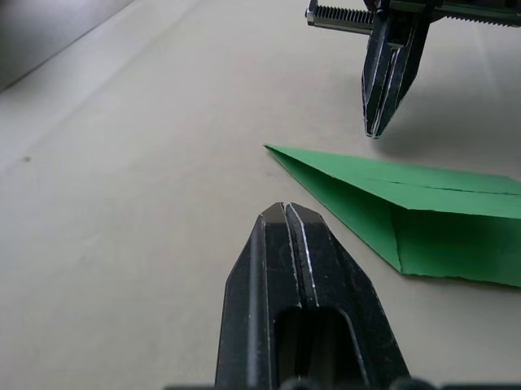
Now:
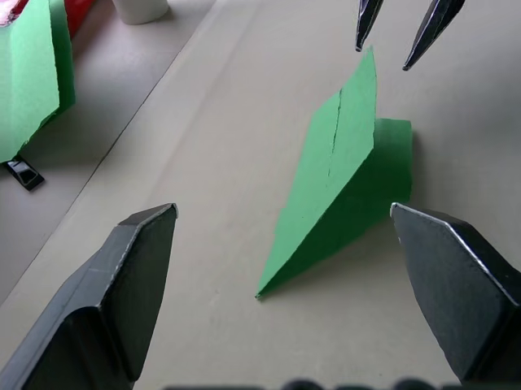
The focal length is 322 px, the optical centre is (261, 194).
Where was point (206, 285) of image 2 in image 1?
[88, 232]
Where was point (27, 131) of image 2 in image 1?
out of view
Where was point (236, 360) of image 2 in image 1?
[98, 312]
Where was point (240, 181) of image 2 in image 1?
[157, 135]
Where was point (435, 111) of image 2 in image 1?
hidden
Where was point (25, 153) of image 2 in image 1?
out of view
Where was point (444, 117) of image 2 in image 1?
hidden
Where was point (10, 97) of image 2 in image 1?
out of view
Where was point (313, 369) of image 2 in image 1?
[181, 328]
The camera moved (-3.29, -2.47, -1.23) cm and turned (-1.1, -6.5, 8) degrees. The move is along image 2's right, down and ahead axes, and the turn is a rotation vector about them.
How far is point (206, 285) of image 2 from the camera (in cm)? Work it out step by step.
Match in image 1: (88, 232)
Lens distortion: small
Corrected for the turn = (88, 232) rotated by (1.1, 6.5, -8) degrees = (139, 244)
Parallax in x = 139 - 206 = -67 px
Pixels from centre = 139 - 261 = -122 px
Depth = (focal length * move right - pixels from centre * move ahead) / parallax = (322 * (-3.29) - (-122) * (-1.23)) / (-67) = (-1059.38 - 150.06) / (-67) = -1209.44 / (-67) = 18.1 cm
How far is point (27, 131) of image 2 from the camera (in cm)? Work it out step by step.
Match in image 1: out of view, so can't triangulate
Depth by eye: about 25.1 cm
